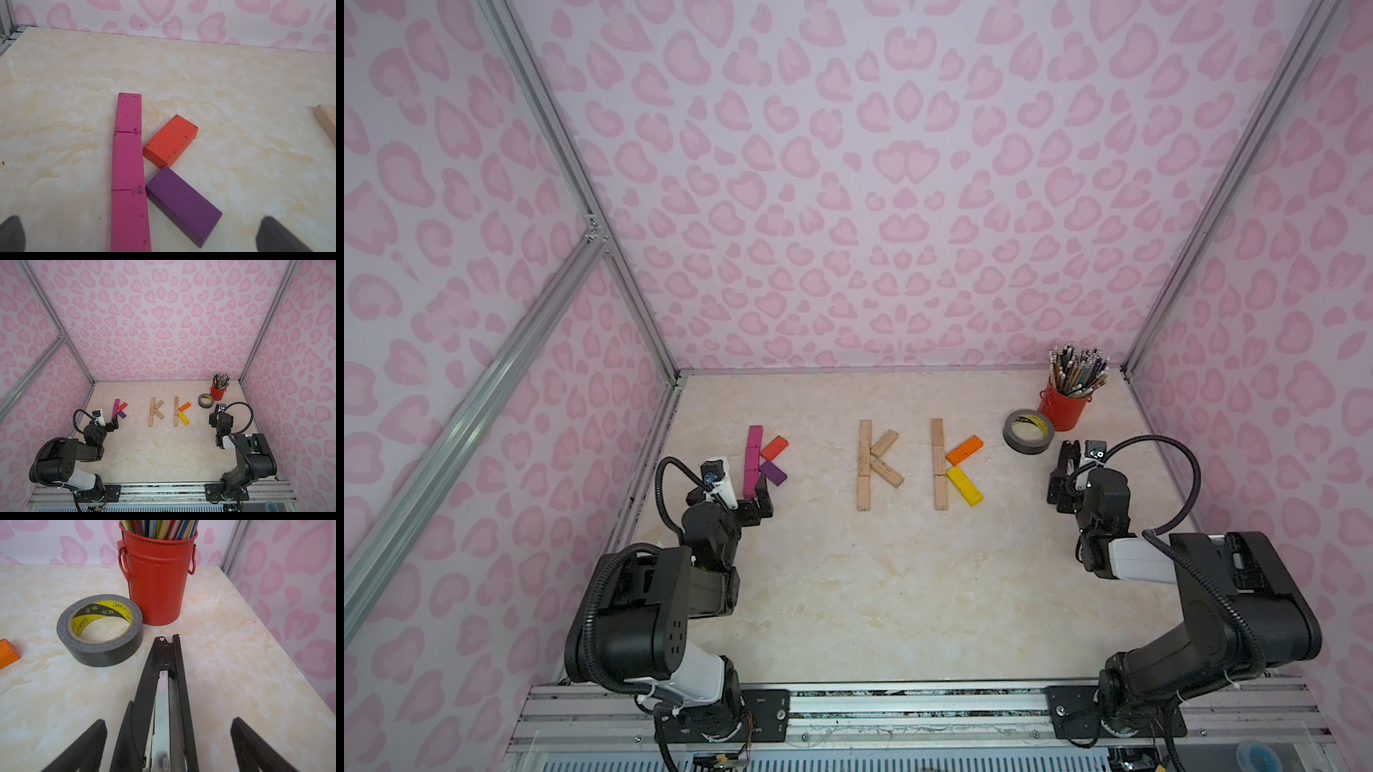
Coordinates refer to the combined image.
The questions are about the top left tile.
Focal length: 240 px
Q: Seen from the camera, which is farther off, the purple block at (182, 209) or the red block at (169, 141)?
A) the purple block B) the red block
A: B)
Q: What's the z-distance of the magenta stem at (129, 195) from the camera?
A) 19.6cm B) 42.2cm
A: A)
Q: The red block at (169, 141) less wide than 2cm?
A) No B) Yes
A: A)
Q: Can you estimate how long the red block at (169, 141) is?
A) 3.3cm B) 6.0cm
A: B)
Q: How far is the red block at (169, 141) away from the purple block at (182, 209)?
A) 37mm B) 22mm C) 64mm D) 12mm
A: C)
